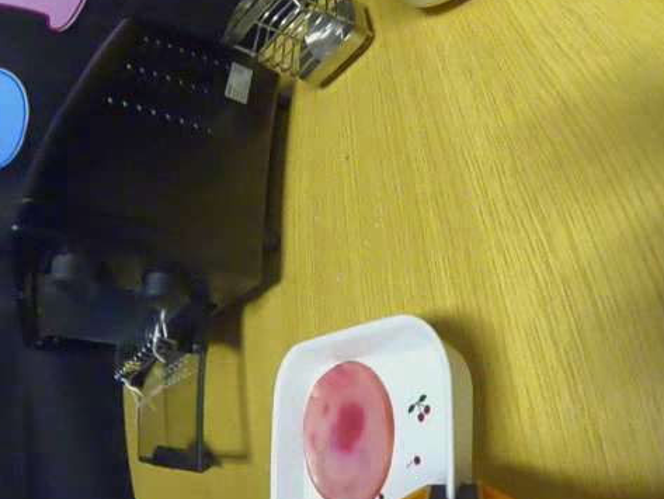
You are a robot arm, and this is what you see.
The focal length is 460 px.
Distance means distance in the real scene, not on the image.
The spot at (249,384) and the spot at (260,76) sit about 0.31 m from each other.
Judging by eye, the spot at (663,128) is 0.13 m from the camera.
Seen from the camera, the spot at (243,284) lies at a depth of 0.33 m.
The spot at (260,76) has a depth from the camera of 0.41 m.
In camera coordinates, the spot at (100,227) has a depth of 0.26 m.
